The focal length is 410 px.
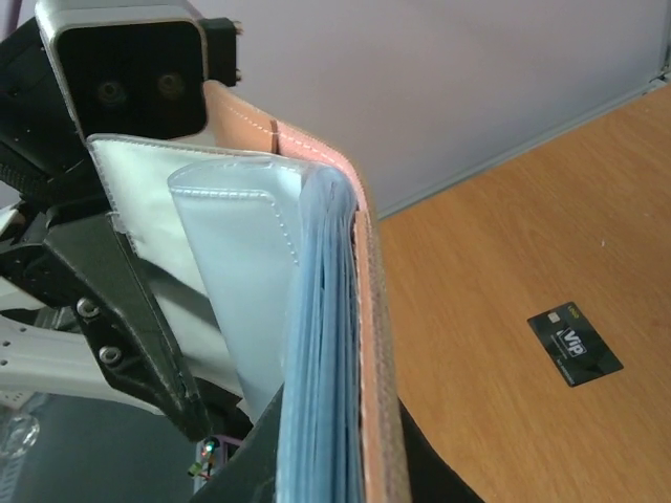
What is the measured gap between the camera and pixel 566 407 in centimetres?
39.1

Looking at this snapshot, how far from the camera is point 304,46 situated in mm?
529

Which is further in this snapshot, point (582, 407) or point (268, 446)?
point (582, 407)

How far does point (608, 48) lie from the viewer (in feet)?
2.002

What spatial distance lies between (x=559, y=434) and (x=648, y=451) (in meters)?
0.066

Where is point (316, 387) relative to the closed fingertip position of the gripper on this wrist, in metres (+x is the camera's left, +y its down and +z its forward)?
(0.003, -0.013, -0.033)

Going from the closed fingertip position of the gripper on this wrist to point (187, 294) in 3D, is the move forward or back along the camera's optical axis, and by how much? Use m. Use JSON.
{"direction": "forward", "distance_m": 0.044}

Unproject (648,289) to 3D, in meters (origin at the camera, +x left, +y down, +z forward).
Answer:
(-0.330, 0.043, 0.426)

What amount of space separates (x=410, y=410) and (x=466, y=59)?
0.476 m

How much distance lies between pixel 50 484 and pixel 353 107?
70.7 cm

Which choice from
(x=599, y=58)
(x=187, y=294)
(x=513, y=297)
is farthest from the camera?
(x=599, y=58)

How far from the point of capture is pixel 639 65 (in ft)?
2.094

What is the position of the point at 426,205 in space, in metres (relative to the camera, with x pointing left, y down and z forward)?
(-0.145, -0.066, 0.638)

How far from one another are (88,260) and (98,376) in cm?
32.8

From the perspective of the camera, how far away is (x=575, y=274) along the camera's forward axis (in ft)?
1.540

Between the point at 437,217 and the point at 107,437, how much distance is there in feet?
1.940

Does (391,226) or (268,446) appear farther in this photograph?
(391,226)

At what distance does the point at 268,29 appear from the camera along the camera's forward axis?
0.508 metres

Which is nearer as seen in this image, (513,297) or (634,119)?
(513,297)

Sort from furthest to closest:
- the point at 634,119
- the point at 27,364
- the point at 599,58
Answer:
the point at 599,58
the point at 634,119
the point at 27,364

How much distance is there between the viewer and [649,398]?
1.208ft

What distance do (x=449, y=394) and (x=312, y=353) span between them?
0.425 m

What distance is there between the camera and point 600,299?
44.1 cm

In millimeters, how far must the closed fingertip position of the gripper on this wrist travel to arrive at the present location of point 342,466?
40

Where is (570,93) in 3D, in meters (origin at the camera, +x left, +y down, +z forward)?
(-0.379, -0.246, 0.648)

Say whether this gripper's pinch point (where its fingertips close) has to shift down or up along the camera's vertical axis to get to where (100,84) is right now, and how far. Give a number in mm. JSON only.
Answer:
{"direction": "up", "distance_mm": 85}

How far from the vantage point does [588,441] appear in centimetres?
36.7
